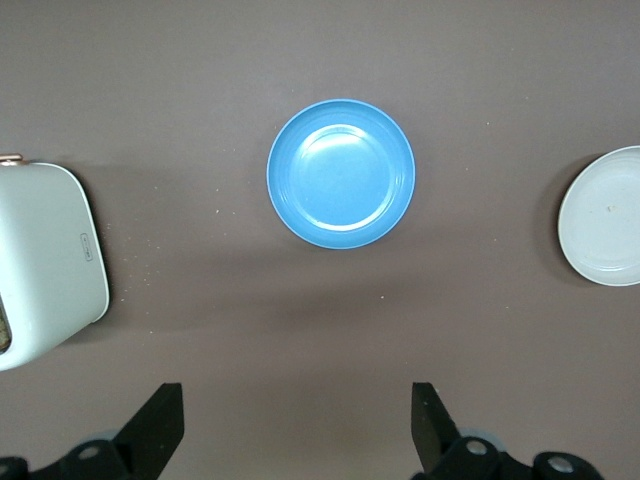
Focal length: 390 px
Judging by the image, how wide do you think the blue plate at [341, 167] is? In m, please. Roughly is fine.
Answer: 0.20 m.
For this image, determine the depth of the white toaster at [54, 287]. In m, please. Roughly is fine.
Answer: 0.44 m.
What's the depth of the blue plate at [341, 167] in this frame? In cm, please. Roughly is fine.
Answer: 53 cm.
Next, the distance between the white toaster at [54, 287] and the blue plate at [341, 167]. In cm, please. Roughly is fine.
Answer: 38 cm.
